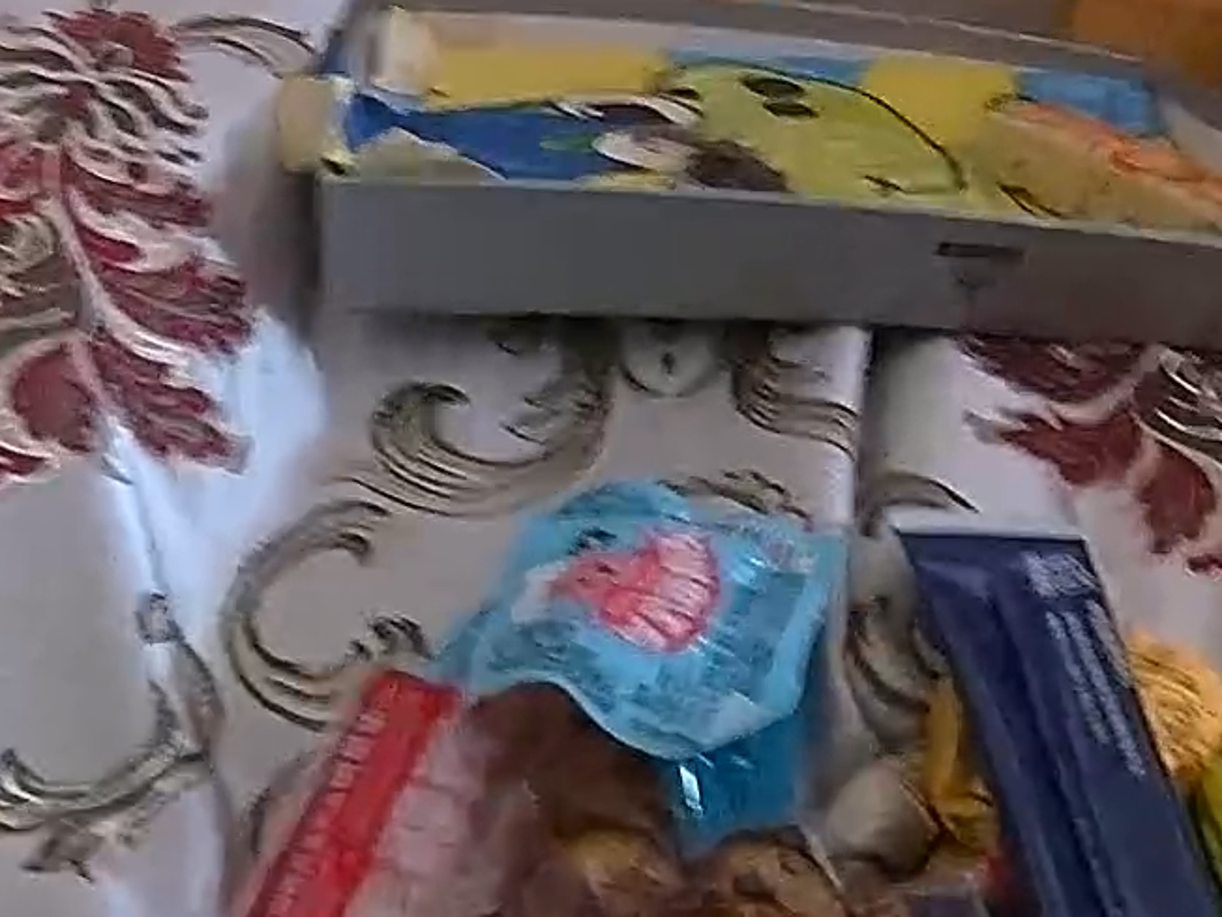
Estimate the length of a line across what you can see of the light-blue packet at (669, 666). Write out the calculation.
Physical span ≈ 6.5 cm
Edges: (475, 613), (810, 705)
Apparent span = sqrt((810 - 475)^2 + (705 - 613)^2) = 347 px
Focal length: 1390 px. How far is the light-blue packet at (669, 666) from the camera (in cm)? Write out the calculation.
Depth = focal length * physical span / apparent span = 1390 * 6.5 / 347 = 26.0 cm
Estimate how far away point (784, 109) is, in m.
0.500
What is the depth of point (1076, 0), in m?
0.525
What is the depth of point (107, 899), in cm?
22.6
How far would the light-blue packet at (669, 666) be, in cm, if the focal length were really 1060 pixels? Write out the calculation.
Depth = focal length * physical span / apparent span = 1060 * 6.5 / 347 = 19.9 cm
